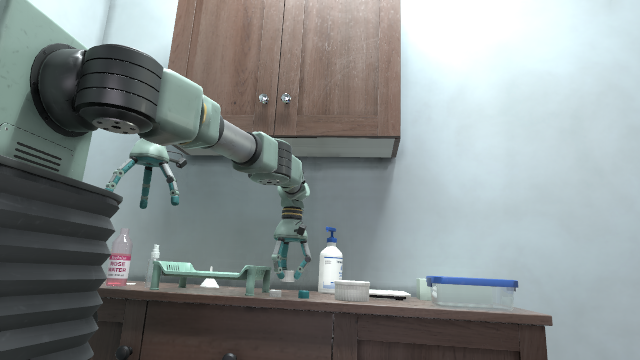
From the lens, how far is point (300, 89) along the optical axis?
1.26 metres

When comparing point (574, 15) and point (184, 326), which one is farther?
point (574, 15)

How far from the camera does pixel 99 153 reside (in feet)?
5.04

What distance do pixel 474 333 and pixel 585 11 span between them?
1309mm

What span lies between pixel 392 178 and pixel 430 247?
0.888 ft

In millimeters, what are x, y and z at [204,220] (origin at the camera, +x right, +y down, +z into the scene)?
(-428, 150, 1416)

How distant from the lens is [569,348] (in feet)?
3.86

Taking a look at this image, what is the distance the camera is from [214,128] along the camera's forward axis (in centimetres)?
61.9

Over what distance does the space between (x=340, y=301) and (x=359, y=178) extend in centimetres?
56.8

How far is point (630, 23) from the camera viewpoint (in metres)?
1.40

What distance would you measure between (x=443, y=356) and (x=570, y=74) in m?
1.13

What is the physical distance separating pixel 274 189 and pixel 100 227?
2.808 feet

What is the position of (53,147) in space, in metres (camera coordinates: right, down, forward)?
(-0.354, -0.043, 0.508)

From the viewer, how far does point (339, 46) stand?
1.28 m

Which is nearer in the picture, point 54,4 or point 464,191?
point 464,191

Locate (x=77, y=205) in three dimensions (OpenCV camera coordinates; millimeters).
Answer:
(-340, 36, 536)

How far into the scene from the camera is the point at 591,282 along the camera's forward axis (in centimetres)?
121.3

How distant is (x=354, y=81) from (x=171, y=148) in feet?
2.52

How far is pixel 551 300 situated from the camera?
1.21 metres

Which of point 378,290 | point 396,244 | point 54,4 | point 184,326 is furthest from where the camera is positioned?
point 54,4

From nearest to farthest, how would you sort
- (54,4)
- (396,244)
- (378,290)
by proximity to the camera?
1. (378,290)
2. (396,244)
3. (54,4)

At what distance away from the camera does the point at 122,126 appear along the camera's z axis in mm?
510

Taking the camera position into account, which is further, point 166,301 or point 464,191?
point 464,191
